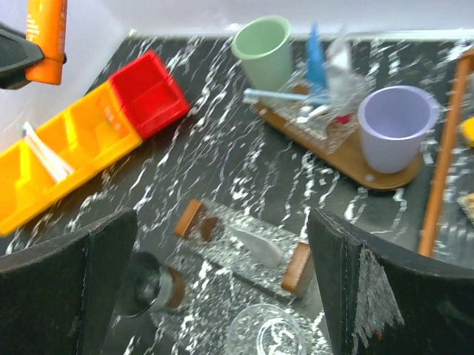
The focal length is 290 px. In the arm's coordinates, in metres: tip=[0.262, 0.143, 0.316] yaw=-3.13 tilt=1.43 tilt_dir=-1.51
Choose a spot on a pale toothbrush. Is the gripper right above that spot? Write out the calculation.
Pale toothbrush: at (274, 97)
Going straight down, the gripper lands at: (295, 289)
Gap right in the picture ≈ 0.009 m (measured parallel to the ground, though from here the point appears left of the landing spot)
Gap up in the picture ≈ 0.251 m
Picture right, in the arm's axes = (cos(yaw), sin(yaw)) = (cos(-3.13), sin(-3.13)) = (-1.000, -0.012)
Picture up, in the arm's axes = (-sin(yaw), cos(yaw)) = (0.012, -1.000)
Move = gap right × picture right + gap up × picture up = 0.009 × (-1.000, -0.012) + 0.251 × (0.012, -1.000) = (-0.006, -0.251) m
Target = tip + move = (0.262, 0.143) + (-0.006, -0.251) = (0.256, -0.108) m
Distance to move = √((-0.006)² + (-0.251)²) = 0.251 m
Lined up (within 0.02 m)? 0.251 ≥ 0.02, so no
